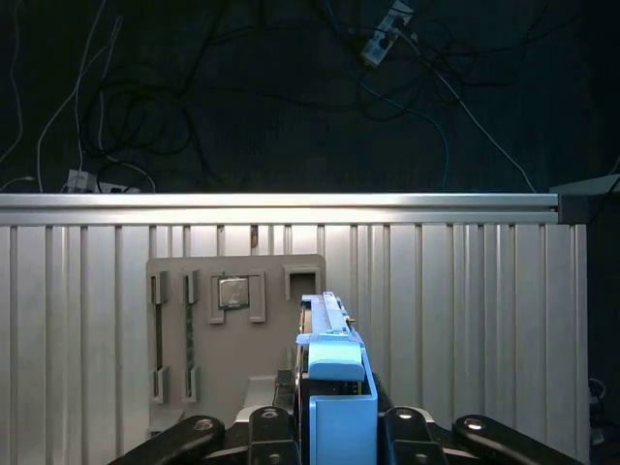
narrower than 0.08 meters, the small chip? Return a boolean.

true

Next, the distance between the ribbed metal table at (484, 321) and the grey fixture tray at (233, 350). Give it in metres.

approximately 0.307 meters

So how far away from us is the ribbed metal table in this picture? Give it in metres.

approximately 0.472 meters

